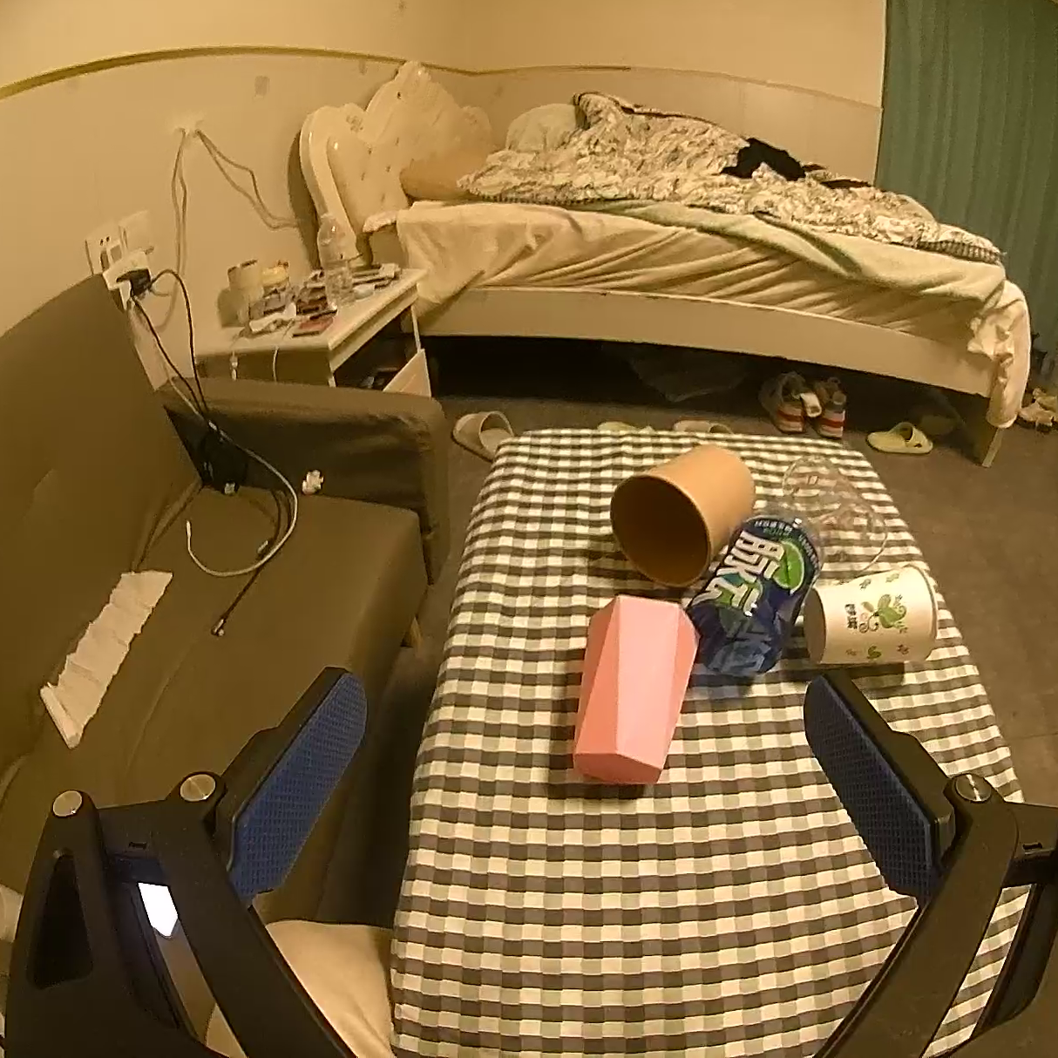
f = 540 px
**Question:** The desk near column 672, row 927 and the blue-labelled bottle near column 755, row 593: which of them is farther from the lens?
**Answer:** The blue-labelled bottle is farther.

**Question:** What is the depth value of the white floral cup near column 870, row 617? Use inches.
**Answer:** It's 12.0 in away.

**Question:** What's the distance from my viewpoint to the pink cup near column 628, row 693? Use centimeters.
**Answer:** Close to 27.3 cm.

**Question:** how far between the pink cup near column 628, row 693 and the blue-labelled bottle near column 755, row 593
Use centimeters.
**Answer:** About 9.8 cm, straight-line.

